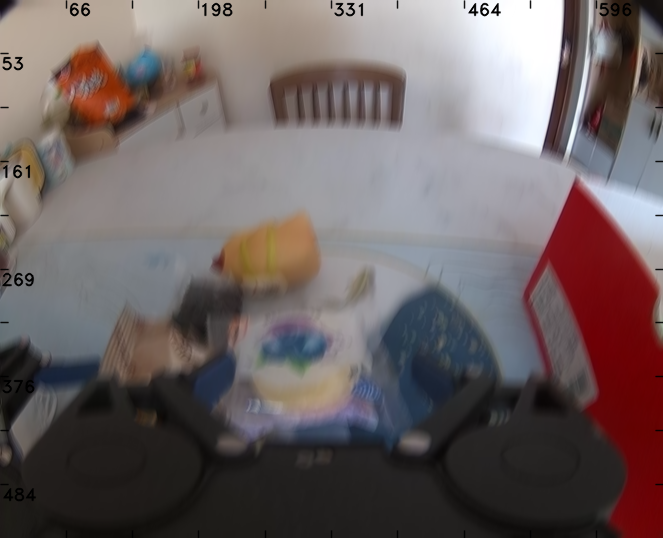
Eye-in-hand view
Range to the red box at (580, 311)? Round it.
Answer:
0.13 m or so.
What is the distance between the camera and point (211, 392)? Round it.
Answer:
Estimated at 0.10 m.
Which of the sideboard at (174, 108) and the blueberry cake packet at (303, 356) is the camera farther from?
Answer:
It would be the sideboard.
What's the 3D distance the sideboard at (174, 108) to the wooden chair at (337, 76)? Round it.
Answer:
0.53 m
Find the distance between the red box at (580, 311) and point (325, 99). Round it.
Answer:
Around 1.04 m.
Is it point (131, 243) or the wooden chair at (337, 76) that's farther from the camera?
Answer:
I think the wooden chair at (337, 76).
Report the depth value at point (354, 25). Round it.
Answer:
Point (354, 25) sits about 0.75 m away.
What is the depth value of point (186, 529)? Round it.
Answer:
Depth: 0.03 m.
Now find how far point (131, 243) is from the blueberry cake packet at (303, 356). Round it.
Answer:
0.26 m
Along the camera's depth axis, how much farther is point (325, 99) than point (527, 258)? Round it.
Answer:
That's about 0.69 m.
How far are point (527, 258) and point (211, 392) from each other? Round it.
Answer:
It's about 0.27 m.
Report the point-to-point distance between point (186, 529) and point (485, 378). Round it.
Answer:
Looks like 0.09 m.
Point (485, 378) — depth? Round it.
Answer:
The depth is 0.08 m.
